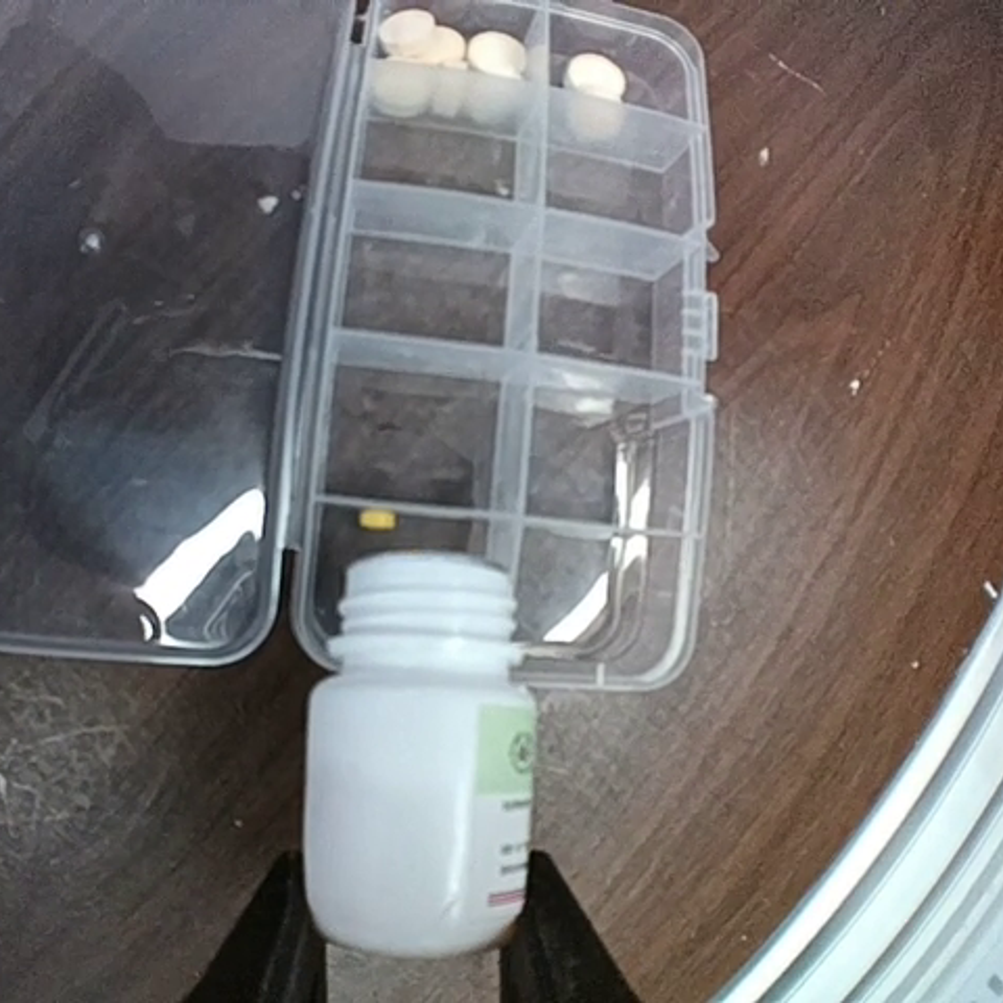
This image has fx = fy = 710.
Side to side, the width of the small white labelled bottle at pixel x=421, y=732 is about 28 mm.
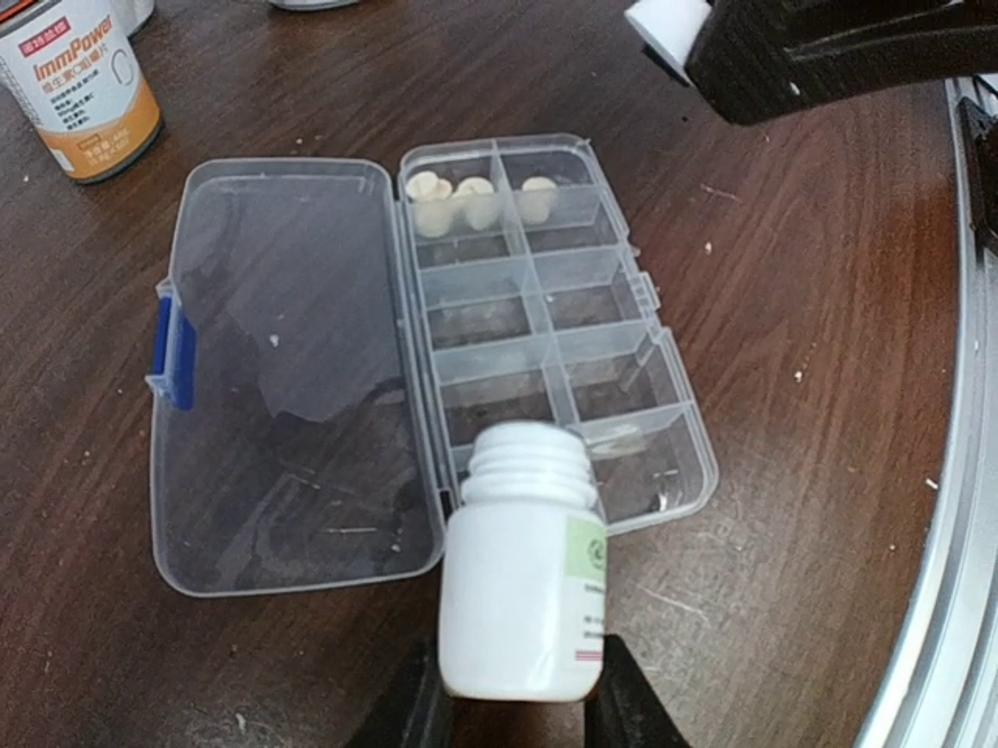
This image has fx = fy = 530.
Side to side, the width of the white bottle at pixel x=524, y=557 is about 27 mm.
